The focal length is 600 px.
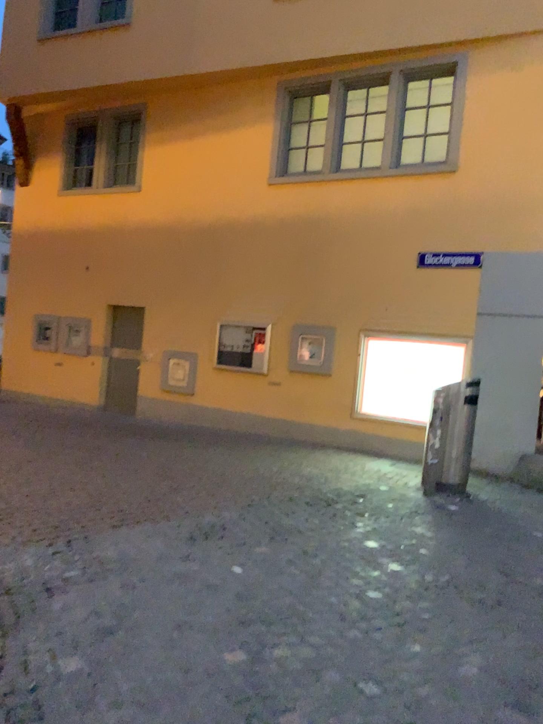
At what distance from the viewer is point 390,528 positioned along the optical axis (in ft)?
15.5

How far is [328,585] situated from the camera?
136 inches

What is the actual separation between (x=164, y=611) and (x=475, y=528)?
9.84 feet

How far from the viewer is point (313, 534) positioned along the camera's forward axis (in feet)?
14.5

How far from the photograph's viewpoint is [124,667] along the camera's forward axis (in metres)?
2.43

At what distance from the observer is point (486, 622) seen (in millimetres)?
3176

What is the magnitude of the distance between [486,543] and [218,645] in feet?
8.92

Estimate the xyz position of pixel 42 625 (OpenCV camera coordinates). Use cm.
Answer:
(-103, 123, 272)

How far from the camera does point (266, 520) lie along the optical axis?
464 cm

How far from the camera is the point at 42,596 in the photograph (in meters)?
3.01

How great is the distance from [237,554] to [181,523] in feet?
2.26

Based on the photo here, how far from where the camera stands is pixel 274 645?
2.70 meters

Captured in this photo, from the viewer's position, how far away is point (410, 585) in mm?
3588

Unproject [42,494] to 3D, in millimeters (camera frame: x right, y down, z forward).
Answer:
(-1808, 1117, 4773)

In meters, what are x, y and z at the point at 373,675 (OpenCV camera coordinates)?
(0.43, 1.35, 2.53)
